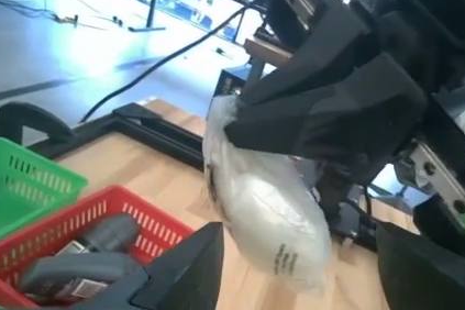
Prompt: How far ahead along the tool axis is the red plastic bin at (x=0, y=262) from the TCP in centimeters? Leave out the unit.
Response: 13.9

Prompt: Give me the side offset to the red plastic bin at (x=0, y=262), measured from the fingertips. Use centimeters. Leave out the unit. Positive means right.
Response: -22.4

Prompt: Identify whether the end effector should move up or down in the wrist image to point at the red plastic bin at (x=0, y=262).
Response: down

